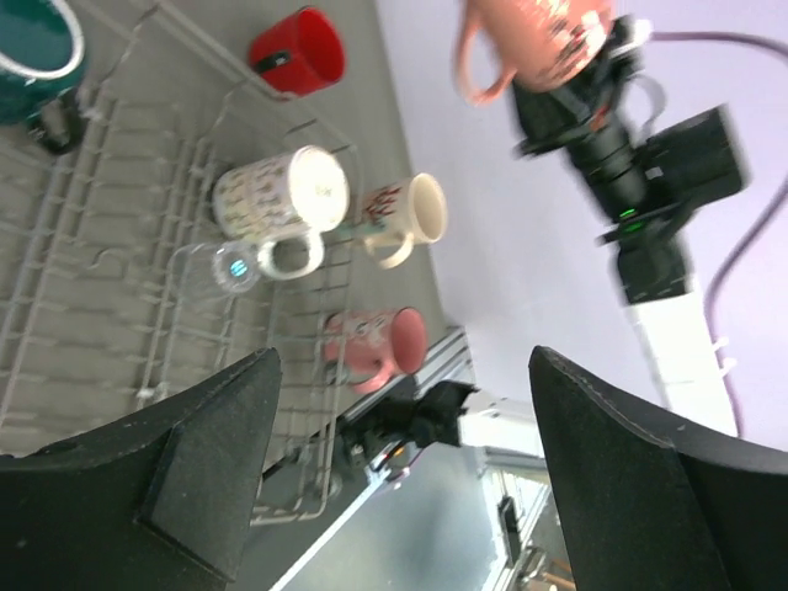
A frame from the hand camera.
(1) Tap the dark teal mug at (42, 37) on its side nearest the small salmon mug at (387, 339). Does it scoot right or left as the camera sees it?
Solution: Left
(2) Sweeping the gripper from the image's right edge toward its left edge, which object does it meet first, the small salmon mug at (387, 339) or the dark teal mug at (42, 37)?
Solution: The small salmon mug
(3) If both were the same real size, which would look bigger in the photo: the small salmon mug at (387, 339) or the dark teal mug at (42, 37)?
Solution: The dark teal mug
